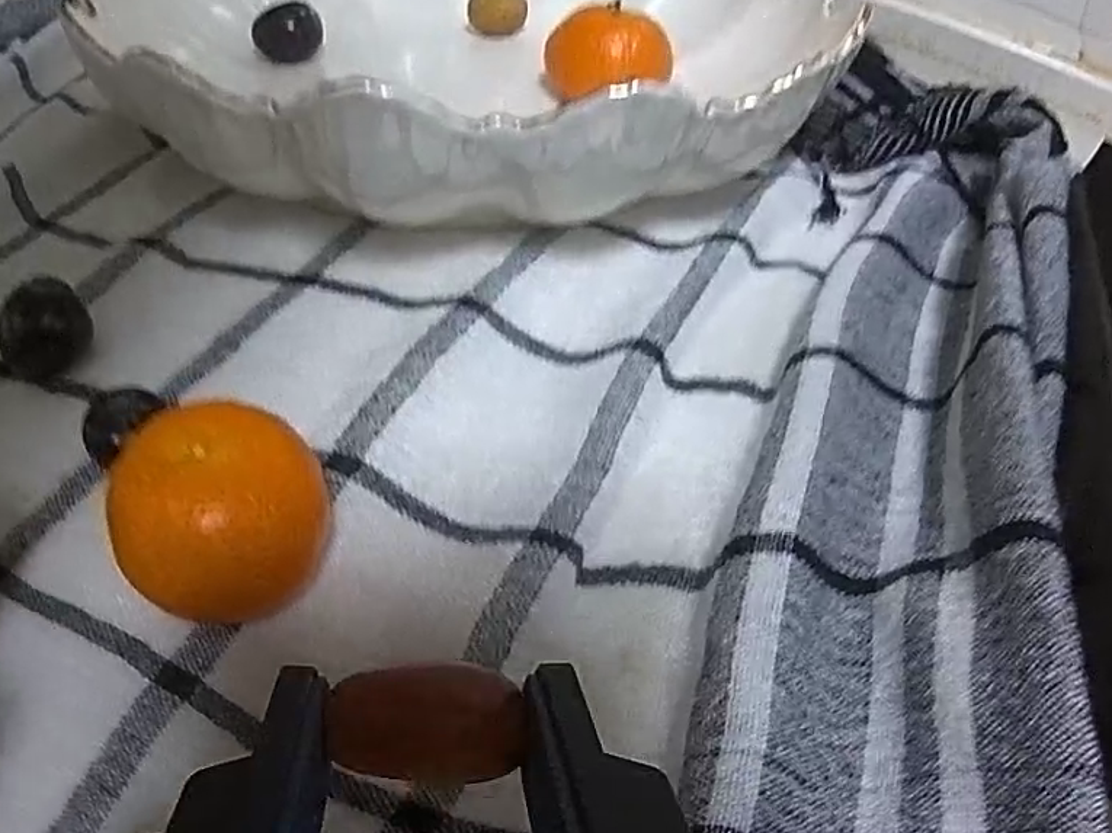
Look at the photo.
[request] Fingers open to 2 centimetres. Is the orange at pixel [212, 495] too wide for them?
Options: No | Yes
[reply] Yes
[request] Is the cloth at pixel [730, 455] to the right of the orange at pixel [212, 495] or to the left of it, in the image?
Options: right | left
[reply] right
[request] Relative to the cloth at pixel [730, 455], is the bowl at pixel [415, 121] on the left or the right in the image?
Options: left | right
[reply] left
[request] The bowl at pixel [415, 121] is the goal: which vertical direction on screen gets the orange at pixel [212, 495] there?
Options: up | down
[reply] up
